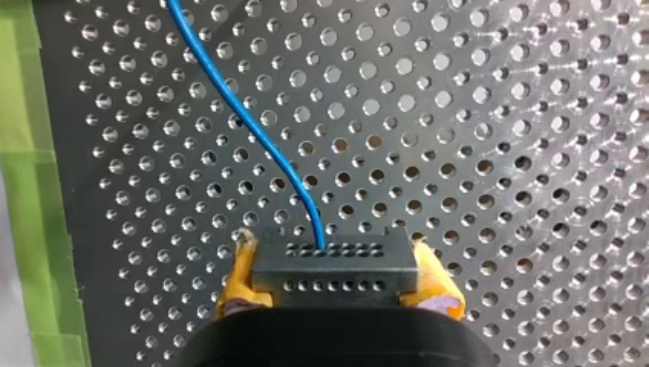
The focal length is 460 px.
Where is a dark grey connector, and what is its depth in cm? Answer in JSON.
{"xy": [337, 271], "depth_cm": 12.3}
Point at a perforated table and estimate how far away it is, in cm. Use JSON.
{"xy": [496, 153], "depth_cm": 25.9}
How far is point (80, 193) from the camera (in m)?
0.296
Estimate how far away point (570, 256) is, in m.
0.267
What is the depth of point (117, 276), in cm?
30.7
